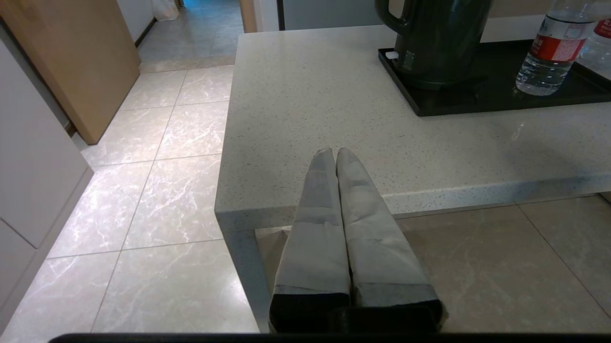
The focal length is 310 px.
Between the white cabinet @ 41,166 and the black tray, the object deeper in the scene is the white cabinet.
